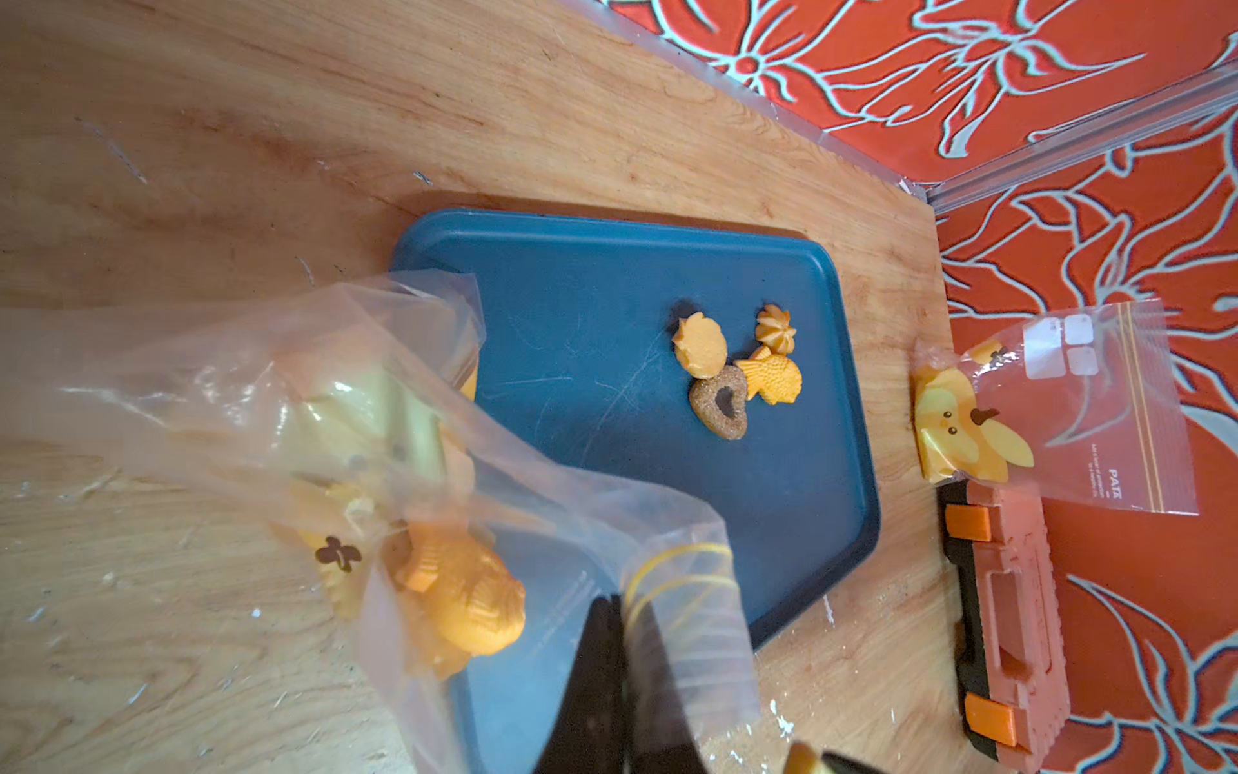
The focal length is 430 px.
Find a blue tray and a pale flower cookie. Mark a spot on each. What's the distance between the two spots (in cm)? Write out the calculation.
Blue tray: pixel (587, 286), depth ≈ 25.6 cm
Pale flower cookie: pixel (698, 342), depth ≈ 28.3 cm
Gap in the image plane ≈ 7.6 cm
Depth gap = 28.3 - 25.6 = 2.7 cm
Distance = √(gap in the image plane² + depth gap²) = √(7.6² + 2.7²) = 8.1 cm
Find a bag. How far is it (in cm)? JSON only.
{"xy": [1051, 409], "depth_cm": 42.0}
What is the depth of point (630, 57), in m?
0.309
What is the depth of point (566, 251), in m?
0.252
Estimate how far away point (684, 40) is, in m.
0.361
